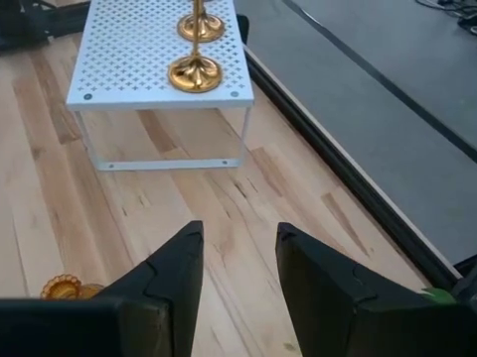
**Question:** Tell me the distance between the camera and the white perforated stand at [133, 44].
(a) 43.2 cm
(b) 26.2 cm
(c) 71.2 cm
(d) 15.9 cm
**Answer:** a

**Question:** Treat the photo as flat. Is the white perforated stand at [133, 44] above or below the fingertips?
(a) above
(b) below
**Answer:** a

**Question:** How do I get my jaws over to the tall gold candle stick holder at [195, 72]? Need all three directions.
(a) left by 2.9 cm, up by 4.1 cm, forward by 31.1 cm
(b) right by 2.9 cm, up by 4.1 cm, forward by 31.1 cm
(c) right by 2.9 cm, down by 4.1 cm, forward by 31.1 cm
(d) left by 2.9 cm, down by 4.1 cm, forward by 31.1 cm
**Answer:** a

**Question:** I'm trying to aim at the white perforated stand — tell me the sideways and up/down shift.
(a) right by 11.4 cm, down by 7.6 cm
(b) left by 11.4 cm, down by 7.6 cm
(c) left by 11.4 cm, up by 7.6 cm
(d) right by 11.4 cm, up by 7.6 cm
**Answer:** c

